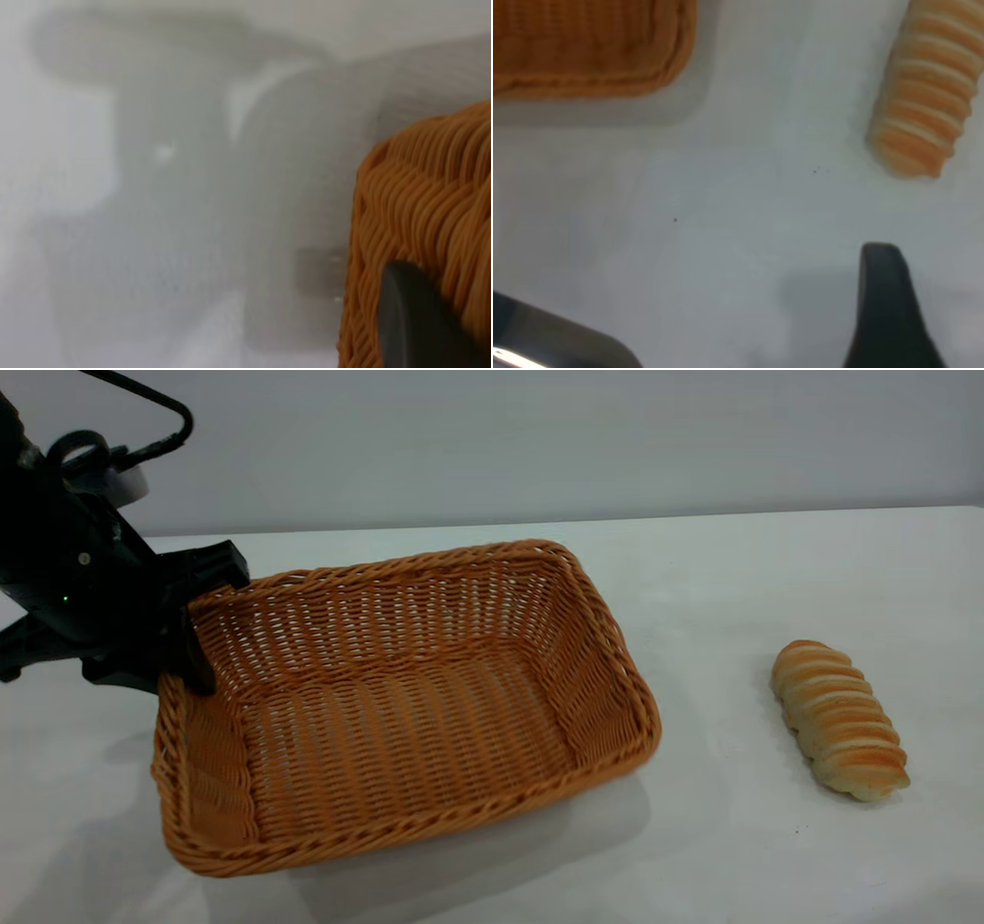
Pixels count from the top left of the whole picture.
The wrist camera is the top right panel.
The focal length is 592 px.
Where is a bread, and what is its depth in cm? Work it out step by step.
Pixel: (935, 75)
Opposite edges: (886, 63), (977, 91)
Apparent span = √((977 - 886)² + (91 - 63)²) = 95 px
Real span ≈ 6.3 cm
Distance from the camera = focal length · real span / apparent span = 592 · 6.3 / 95 = 39.3 cm
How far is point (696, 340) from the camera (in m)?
0.397
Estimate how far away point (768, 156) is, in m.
0.424
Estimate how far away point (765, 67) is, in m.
0.439
